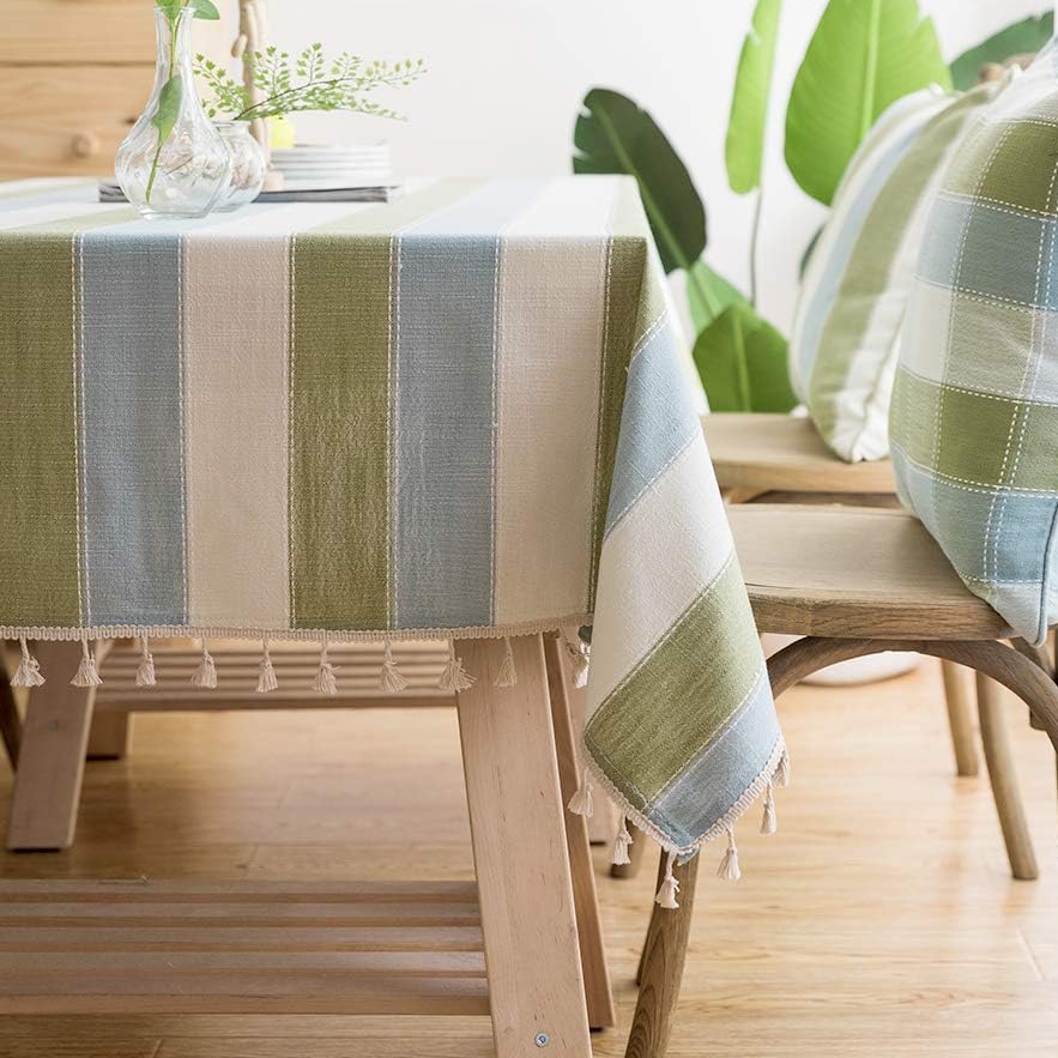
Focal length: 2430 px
From the lens, the clear glass vase at (174, 135) is about 1.91 m away.
The camera is separated from the wooden chair at (829, 482) by 2.49 m.
Subtracting the depth of the point at (869, 604) from that of the point at (336, 739) gives 1.00 m.
The range from the camera to the point at (508, 273) is 1.69 m.
Seen from the camera, the point at (384, 591) lies at a depth of 1.73 m.
